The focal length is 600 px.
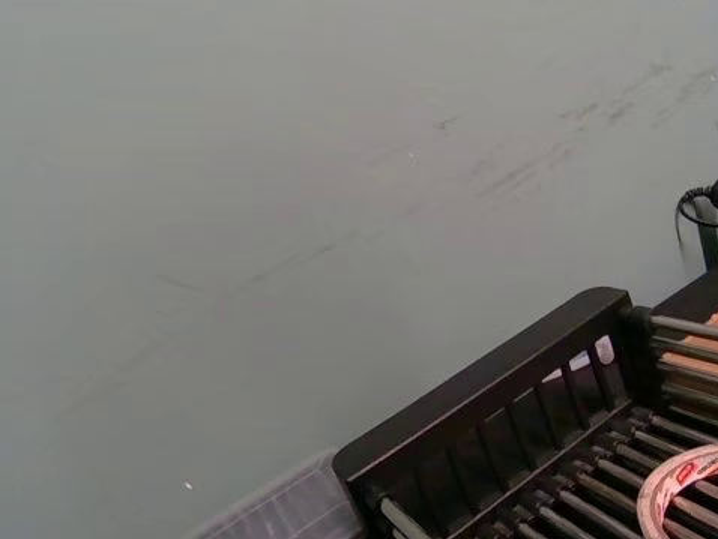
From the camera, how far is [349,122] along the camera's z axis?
44.5 cm

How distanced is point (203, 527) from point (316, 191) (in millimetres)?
280

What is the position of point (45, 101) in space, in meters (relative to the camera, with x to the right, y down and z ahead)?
(-0.199, -0.107, 0.371)

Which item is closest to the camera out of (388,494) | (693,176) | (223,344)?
(388,494)

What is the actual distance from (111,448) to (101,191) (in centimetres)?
19.0

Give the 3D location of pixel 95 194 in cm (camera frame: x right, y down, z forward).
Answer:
(-17.6, -5.0, 39.5)

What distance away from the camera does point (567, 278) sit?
0.561 meters

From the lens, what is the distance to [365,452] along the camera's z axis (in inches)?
15.37

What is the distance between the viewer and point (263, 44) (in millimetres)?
406

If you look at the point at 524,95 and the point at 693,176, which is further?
the point at 693,176

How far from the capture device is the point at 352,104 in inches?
17.42

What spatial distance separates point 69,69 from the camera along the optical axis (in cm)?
37.1

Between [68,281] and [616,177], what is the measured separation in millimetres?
475

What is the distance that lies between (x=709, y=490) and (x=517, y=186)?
272 mm

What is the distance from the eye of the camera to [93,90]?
37.8 centimetres

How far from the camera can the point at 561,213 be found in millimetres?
540

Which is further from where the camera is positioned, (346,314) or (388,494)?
(346,314)

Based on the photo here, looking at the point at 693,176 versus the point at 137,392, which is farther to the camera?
the point at 693,176

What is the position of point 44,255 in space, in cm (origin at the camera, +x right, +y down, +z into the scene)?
(-21.0, -0.9, 39.3)

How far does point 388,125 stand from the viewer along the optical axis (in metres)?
0.457

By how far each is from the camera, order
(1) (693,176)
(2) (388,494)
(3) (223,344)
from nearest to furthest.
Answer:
1. (2) (388,494)
2. (3) (223,344)
3. (1) (693,176)

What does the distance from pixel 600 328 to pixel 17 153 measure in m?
0.402

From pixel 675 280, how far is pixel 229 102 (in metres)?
0.483
